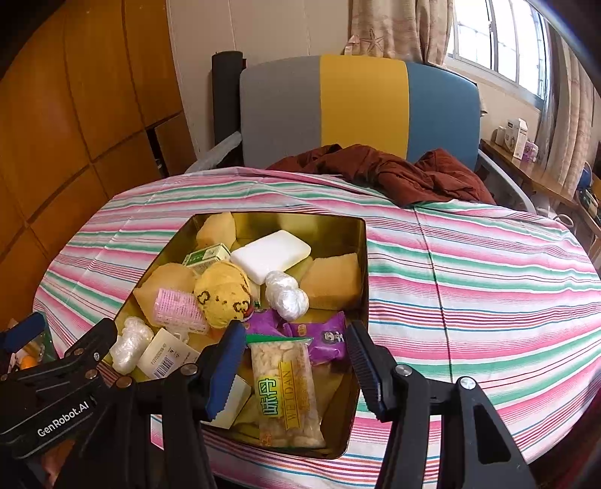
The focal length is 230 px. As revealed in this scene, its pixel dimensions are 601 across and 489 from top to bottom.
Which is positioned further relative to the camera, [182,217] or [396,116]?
[396,116]

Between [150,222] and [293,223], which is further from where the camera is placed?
[150,222]

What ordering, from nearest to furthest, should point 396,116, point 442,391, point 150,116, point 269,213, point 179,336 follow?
point 442,391
point 179,336
point 269,213
point 396,116
point 150,116

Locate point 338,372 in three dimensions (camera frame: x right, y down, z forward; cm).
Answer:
(4.3, 11.0, 20.9)

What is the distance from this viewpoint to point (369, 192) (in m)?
0.435

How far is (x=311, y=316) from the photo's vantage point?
0.818 ft

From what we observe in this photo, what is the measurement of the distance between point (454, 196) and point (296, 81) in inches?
31.37

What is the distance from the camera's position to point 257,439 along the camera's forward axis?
16.2cm

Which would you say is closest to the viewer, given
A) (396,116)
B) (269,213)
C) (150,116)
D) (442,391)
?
(442,391)

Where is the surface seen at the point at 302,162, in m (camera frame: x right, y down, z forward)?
(0.025, -0.325, 0.698)

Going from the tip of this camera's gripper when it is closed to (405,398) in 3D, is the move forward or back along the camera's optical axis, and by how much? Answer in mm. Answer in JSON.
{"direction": "back", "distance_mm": 68}

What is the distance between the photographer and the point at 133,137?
0.788 meters

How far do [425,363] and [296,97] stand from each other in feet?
3.326

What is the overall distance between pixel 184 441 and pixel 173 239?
0.318 meters

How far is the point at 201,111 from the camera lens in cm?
111.6

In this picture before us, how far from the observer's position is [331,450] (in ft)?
0.493

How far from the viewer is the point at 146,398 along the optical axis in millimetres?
60

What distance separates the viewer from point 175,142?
1092mm

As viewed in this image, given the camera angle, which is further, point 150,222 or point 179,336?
point 150,222

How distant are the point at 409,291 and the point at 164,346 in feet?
0.932

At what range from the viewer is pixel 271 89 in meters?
0.800

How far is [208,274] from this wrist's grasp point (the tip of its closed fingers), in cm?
11.7

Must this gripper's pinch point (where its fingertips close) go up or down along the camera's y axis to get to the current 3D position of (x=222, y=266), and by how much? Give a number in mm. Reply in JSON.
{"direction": "up", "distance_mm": 33}

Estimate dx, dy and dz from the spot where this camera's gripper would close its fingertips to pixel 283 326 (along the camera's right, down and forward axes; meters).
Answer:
(-0.013, 0.027, 0.096)

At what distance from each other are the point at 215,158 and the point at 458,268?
844 mm

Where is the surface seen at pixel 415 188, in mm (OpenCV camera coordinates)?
(244, -152, 407)

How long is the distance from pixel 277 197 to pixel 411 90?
2.657ft
